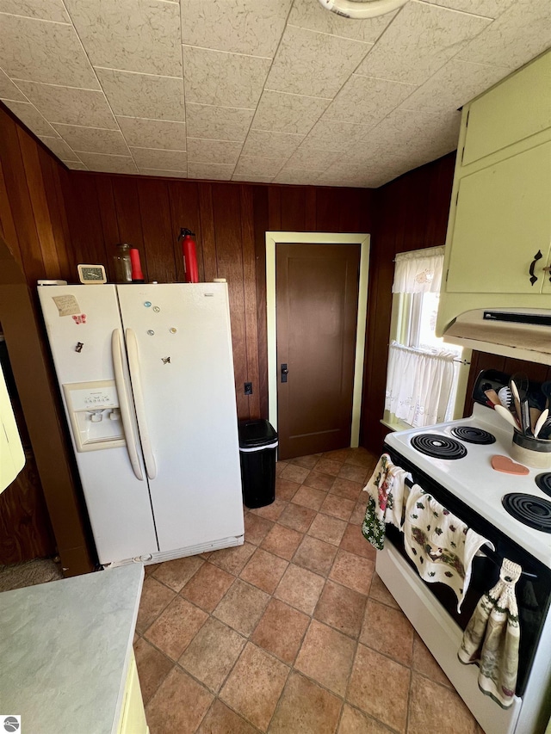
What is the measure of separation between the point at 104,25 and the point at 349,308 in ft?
7.87

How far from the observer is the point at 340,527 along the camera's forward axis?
2268mm

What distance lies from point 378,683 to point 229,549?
3.60ft

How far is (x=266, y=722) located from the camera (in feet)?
4.09

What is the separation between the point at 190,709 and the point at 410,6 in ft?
8.99

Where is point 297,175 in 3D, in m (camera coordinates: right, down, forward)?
(0.17, -1.49, 2.32)

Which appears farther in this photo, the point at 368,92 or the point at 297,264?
the point at 297,264

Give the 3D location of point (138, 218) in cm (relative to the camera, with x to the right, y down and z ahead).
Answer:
(-106, -115, 232)

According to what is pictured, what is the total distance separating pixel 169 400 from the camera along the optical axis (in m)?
1.78

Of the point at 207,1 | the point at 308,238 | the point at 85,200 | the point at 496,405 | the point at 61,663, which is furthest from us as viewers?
the point at 308,238

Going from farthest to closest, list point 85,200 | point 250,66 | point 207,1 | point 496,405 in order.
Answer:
point 85,200
point 496,405
point 250,66
point 207,1

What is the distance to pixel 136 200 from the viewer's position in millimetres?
2289

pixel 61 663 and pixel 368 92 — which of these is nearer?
pixel 61 663

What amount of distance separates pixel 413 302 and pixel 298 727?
2531mm

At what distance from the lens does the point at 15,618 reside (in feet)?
2.72

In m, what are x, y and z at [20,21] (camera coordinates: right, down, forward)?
(-0.82, -1.11, 0.96)

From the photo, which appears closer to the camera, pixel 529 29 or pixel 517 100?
pixel 529 29

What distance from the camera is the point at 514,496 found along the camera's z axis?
1.15 meters

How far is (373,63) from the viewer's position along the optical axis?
45.9 inches

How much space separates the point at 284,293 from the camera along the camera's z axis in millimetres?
2725

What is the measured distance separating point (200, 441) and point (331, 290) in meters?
1.83

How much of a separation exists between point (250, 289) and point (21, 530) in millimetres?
2365

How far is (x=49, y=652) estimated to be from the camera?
0.75 metres
